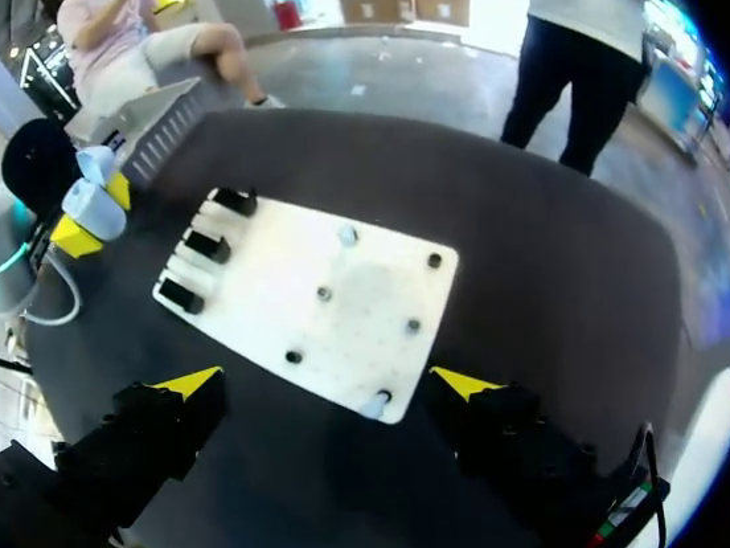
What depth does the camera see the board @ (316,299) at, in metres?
0.24 m

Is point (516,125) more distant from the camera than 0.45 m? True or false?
true

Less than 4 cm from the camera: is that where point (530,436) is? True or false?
false

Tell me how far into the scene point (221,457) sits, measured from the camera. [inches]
8 in

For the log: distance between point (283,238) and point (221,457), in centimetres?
23 cm

